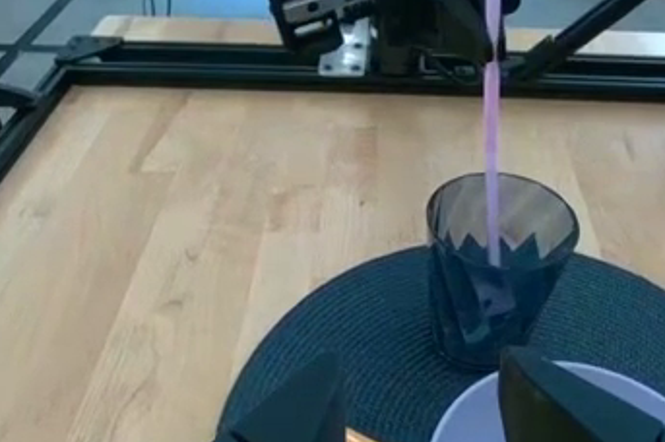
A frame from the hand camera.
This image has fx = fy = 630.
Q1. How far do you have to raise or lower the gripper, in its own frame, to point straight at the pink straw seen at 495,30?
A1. 57 mm up.

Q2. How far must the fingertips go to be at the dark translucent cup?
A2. 258 mm.

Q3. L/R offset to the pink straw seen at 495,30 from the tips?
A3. 50 mm right.

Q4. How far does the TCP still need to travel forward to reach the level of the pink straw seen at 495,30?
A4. 205 mm.

